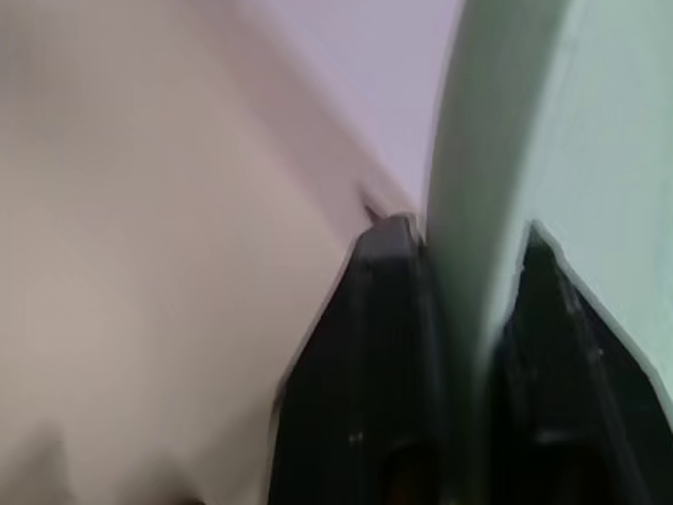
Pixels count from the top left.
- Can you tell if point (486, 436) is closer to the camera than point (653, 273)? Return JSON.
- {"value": true}
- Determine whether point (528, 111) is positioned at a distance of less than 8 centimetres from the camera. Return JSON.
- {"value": true}
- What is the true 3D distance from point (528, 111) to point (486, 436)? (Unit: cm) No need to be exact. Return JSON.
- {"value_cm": 3}
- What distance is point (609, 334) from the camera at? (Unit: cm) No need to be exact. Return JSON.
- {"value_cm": 7}
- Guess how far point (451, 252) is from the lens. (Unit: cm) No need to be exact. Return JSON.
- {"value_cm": 7}
